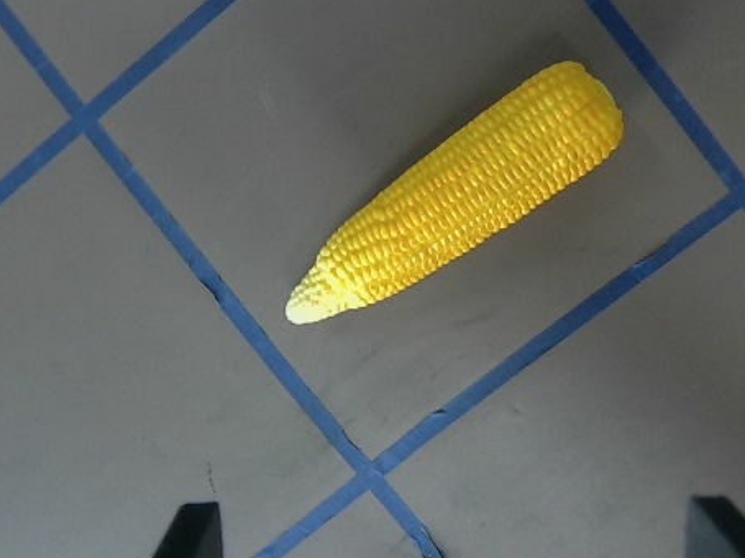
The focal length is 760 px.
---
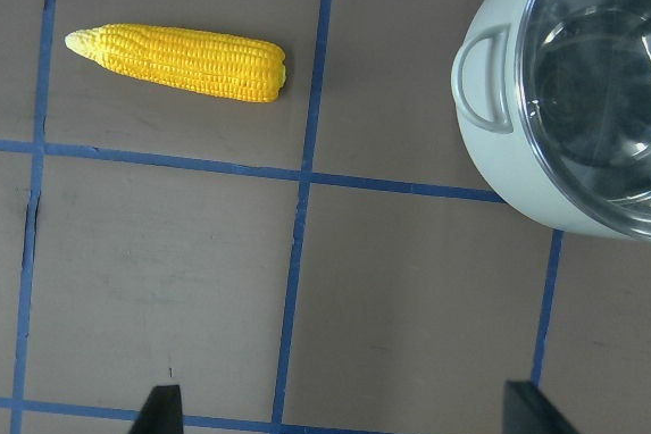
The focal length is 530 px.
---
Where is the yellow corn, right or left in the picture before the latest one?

right

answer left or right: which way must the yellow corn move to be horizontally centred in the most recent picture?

right

